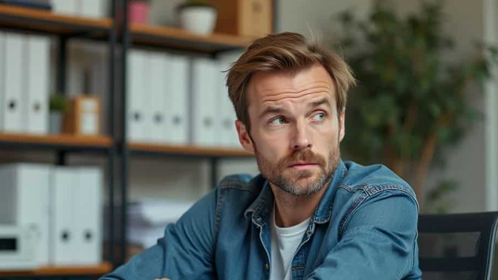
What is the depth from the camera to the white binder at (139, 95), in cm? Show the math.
Opposite edges: (137, 50), (138, 141)
Physical size across the view ≈ 35.9 cm
Apparent size = sqrt((138 - 137)^2 + (141 - 50)^2) = 91 px
Focal length ≈ 900 px
Distance from the camera = focal length * physical size / apparent size = 900 * 35.9 / 91 = 355.1 cm
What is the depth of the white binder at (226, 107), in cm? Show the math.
Opposite edges: (225, 55), (230, 147)
Physical size across the view ≈ 38.9 cm
Apparent size = sqrt((230 - 225)^2 + (147 - 55)^2) = 92 px
Distance from the camera = focal length * physical size / apparent size = 900 * 38.9 / 92 = 380.5 cm
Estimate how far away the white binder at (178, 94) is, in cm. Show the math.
Opposite edges: (178, 55), (178, 143)
Physical size across the view ≈ 35.7 cm
Apparent size = 143 - 55 = 88 px
Distance from the camera = focal length * physical size / apparent size = 900 * 35.7 / 88 = 365.1 cm
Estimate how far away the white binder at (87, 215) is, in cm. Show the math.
Opposite edges: (87, 167), (87, 264)
Physical size across the view ≈ 37.1 cm
Apparent size = 264 - 167 = 97 px
Distance from the camera = focal length * physical size / apparent size = 900 * 37.1 / 97 = 344.2 cm
